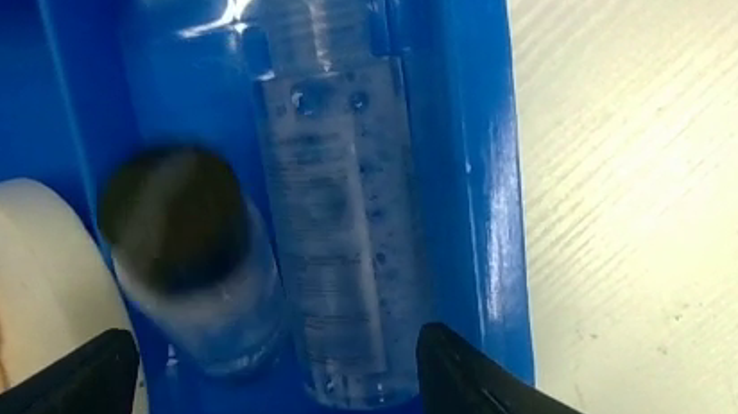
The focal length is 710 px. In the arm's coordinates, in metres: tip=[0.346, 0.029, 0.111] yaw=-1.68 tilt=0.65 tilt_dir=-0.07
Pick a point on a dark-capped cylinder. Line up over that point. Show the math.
Dark-capped cylinder: at (181, 253)
Going straight down, the gripper lands at: (287, 283)
Offset right in the picture ~ -0.021 m
Offset up in the picture ~ 0.016 m
Picture right, in the arm's axes = (cos(yaw), sin(yaw)) = (cos(-1.68), sin(-1.68)) = (-0.109, -0.994)
Picture up, in the arm's axes = (-sin(yaw), cos(yaw)) = (0.994, -0.109)
Move = offset right * picture right + offset up * picture up = -0.021 * (-0.109, -0.994) + 0.016 * (0.994, -0.109) = (0.018, 0.019) m
New position = tip + move = (0.346, 0.029) + (0.018, 0.019) = (0.364, 0.048) m
Length of the move = sqrt(0.018**2 + 0.019**2) = 0.026 m
Lined up before moving (within 0.02 m)? 0.026 >= 0.02, so no
